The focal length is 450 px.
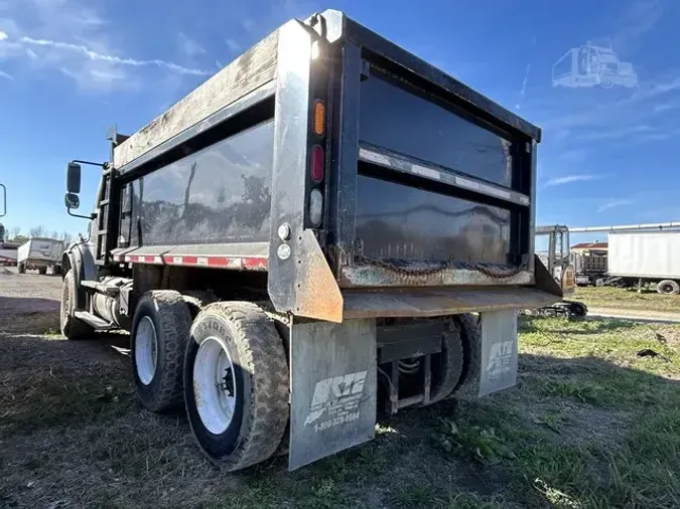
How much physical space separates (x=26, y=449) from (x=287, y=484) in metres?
1.96

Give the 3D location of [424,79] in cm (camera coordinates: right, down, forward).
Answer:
(56, -115, 295)

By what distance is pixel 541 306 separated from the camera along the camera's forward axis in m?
3.65

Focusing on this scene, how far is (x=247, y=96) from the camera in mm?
2965

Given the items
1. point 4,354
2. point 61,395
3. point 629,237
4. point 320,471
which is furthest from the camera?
point 629,237

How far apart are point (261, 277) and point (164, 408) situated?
1346 millimetres

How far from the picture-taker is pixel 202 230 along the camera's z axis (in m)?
3.62

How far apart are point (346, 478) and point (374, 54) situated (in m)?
2.60

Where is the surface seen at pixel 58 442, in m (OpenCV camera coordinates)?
(-2.06, 1.38, 3.29)

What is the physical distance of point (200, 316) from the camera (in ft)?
10.4

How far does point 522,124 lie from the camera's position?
12.6 feet

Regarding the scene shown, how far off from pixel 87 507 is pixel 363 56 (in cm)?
299

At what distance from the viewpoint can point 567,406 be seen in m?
4.45

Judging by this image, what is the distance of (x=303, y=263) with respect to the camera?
7.69 ft

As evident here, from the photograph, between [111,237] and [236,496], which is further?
[111,237]

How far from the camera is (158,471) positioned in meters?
2.89

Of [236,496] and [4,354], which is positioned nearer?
[236,496]

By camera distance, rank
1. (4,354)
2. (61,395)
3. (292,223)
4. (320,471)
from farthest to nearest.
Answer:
(4,354), (61,395), (320,471), (292,223)

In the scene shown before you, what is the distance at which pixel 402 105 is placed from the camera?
9.70 feet

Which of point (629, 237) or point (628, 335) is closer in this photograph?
point (628, 335)

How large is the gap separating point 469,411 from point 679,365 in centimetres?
432

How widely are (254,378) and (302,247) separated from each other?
2.64 ft

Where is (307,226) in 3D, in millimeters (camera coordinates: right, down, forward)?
(-171, -147, 2379)
